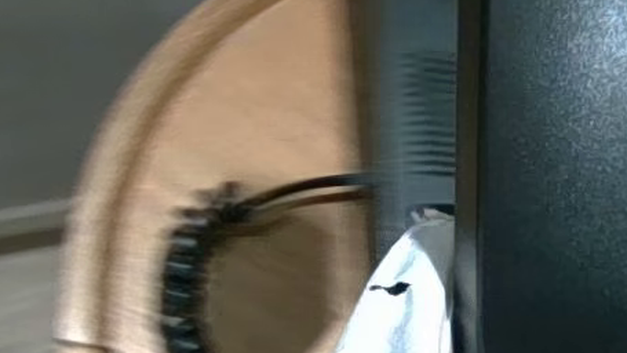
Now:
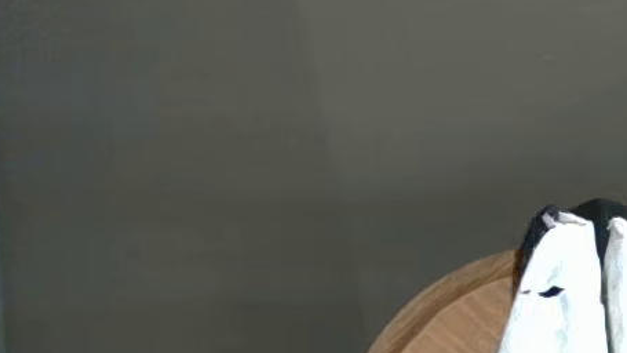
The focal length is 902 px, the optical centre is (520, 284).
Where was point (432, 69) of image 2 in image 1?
out of view
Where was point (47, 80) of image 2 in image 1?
out of view
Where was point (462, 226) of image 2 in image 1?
out of view
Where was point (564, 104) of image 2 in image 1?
out of view
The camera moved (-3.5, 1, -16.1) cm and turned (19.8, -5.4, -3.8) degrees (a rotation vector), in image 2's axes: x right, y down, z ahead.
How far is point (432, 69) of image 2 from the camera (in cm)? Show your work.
In image 1: out of view, so can't triangulate
Estimated depth ≈ 55.4 cm
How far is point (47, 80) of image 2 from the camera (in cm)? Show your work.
In image 1: out of view, so can't triangulate
Estimated depth ≈ 48.1 cm
